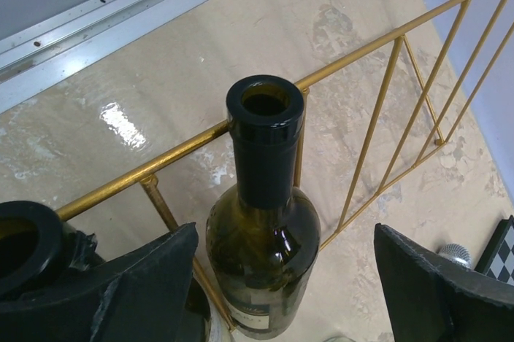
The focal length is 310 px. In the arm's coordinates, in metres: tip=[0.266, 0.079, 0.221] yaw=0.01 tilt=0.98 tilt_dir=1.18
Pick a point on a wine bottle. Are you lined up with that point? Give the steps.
Wine bottle: pixel (261, 241)
Where the gripper would land if it went straight down: (270, 225)
Error right in the picture: about -0.002 m
Error up in the picture: about -0.009 m
Picture right, in the arm's axes = (cos(yaw), sin(yaw)) = (cos(0.01), sin(0.01)) = (1.000, 0.010)
Picture up, in the arm's axes = (-sin(yaw), cos(yaw)) = (-0.010, 1.000)
Move = error right * picture right + error up * picture up = -0.002 * (1.000, 0.010) + (-0.009) * (-0.010, 1.000) = (-0.002, -0.009) m
Target = tip + move = (0.266, 0.079) + (-0.002, -0.009) = (0.264, 0.070) m
Distance to move = sqrt((-0.002)^2 + (-0.009)^2) = 0.009 m
Lined up (within 0.02 m)? 0.009 < 0.02, so yes
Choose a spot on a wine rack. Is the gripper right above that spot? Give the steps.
Wine rack: pixel (385, 85)
Where the gripper would land if it went straight down: (270, 225)
Error right in the picture: about 0.096 m
Error up in the picture: about 0.093 m
Picture right, in the arm's axes = (cos(yaw), sin(yaw)) = (cos(0.01), sin(0.01)) = (1.000, 0.010)
Picture up, in the arm's axes = (-sin(yaw), cos(yaw)) = (-0.010, 1.000)
Move = error right * picture right + error up * picture up = 0.096 * (1.000, 0.010) + 0.093 * (-0.010, 1.000) = (0.095, 0.094) m
Target = tip + move = (0.266, 0.079) + (0.095, 0.094) = (0.361, 0.173) m
Distance to move = sqrt(0.095^2 + 0.094^2) = 0.134 m
Lined up (within 0.02 m)? 0.134 >= 0.02, so no
